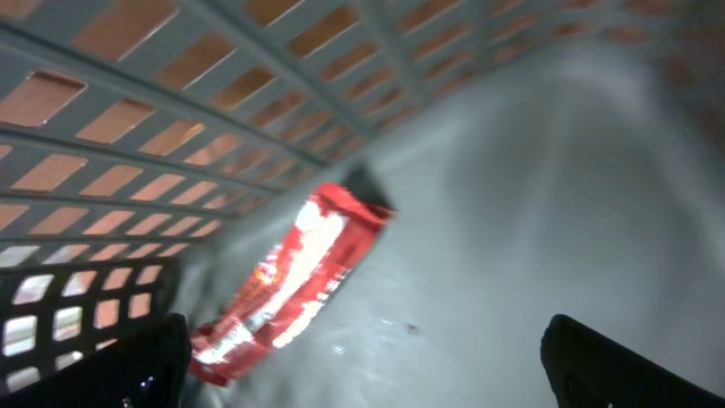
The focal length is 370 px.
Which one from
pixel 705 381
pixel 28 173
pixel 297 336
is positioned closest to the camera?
pixel 28 173

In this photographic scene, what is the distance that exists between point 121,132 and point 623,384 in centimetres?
15.6

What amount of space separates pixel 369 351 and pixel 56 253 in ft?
0.60

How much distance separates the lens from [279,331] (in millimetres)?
234

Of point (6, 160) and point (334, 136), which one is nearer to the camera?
point (6, 160)

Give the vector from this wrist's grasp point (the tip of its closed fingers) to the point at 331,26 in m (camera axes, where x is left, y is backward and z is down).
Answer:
(0.010, -0.027, -0.093)

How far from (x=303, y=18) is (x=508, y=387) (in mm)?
214

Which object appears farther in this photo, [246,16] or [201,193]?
[201,193]

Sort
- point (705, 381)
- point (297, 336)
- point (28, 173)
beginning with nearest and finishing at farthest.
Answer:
point (28, 173) < point (705, 381) < point (297, 336)

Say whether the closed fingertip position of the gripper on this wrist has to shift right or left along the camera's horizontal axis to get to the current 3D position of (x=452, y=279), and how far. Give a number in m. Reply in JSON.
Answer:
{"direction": "right", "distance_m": 0.053}

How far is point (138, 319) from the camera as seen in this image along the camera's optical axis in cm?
26.7

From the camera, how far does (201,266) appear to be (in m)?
0.28

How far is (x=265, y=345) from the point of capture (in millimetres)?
237

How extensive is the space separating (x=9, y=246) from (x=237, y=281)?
13.2 cm

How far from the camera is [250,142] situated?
0.554 ft

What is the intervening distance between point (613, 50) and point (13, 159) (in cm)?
26.2

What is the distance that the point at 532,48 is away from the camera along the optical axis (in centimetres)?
19.6

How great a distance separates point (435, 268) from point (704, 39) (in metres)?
0.16

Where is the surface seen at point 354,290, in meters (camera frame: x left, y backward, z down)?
(0.007, -0.240, 0.056)

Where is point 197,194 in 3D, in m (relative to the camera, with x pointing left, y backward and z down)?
(0.089, -0.195, -0.006)

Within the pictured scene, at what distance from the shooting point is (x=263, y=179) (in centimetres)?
21.1

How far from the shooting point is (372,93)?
17.5 cm

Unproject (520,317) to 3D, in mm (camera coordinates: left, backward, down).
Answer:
(-88, -208, 64)

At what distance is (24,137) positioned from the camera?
11.1 centimetres

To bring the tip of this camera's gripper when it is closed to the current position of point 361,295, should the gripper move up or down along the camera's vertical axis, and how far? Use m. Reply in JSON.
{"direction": "down", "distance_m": 0.025}

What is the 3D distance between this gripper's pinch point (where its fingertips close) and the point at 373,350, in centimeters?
15.1

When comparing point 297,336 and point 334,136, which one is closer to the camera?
point 334,136
